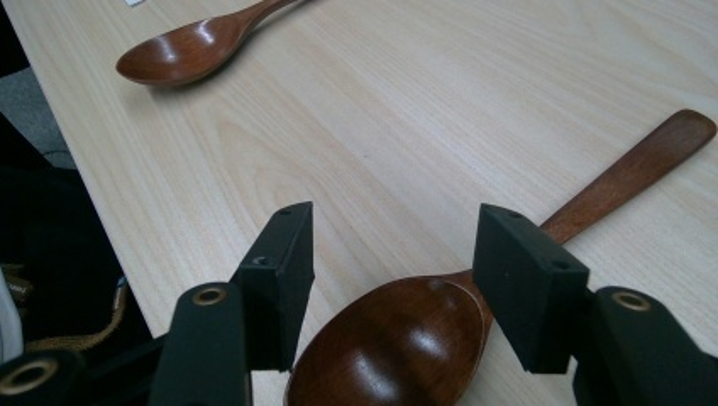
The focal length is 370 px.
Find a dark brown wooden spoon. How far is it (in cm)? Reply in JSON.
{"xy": [395, 351], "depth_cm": 11.2}
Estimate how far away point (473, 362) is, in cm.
10.9
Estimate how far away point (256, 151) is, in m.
0.17
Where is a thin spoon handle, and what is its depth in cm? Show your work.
Location: (684, 132)
Endpoints: (616, 161), (641, 191)
Span in pixels = √((641 − 616)² + (191 − 161)²) = 39 px
Actual span ≈ 1.4 cm
Distance = focal length × actual span ÷ span in pixels = 370 × 1.4 ÷ 39 = 13.3 cm
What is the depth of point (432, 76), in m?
0.18
